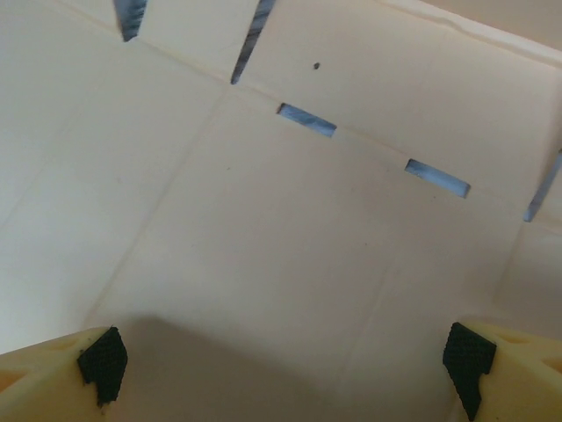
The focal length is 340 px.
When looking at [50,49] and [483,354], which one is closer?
[483,354]

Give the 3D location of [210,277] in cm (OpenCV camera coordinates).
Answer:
(-2.2, 2.0, 10.3)

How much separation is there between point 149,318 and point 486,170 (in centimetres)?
11.3

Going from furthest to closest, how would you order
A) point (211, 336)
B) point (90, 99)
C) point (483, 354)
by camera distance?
1. point (90, 99)
2. point (211, 336)
3. point (483, 354)

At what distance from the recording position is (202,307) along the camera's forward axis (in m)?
0.101

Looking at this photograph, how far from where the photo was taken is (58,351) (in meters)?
0.075

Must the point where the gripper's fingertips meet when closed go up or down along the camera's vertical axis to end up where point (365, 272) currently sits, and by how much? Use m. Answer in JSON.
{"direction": "up", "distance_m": 0.018}

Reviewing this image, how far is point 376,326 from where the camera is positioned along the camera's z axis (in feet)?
0.319

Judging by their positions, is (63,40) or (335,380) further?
(63,40)

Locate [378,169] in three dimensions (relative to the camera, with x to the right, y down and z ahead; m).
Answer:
(0.030, -0.013, 0.109)

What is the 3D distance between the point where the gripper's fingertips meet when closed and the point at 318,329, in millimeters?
10

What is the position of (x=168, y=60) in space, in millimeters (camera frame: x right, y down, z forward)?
(-41, -54, 122)

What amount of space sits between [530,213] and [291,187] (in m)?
0.073

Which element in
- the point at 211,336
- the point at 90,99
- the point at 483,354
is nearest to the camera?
the point at 483,354

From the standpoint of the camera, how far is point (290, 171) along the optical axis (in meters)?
0.110

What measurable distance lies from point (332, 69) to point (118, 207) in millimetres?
85

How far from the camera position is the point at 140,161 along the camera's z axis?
0.113 m

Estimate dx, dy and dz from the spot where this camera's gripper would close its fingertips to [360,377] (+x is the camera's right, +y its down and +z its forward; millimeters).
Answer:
(20, 11, 1)

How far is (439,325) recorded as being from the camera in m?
0.096

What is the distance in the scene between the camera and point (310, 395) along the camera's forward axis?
0.308 feet

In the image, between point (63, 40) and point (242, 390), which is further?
point (63, 40)

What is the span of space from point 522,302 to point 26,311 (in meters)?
0.146

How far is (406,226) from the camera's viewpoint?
4.08 inches

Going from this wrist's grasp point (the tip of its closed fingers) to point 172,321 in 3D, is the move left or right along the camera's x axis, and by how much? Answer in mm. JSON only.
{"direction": "left", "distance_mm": 34}

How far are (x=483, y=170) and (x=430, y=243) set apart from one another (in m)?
0.030

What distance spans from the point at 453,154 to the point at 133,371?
117 mm

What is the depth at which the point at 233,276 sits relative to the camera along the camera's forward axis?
0.103 m
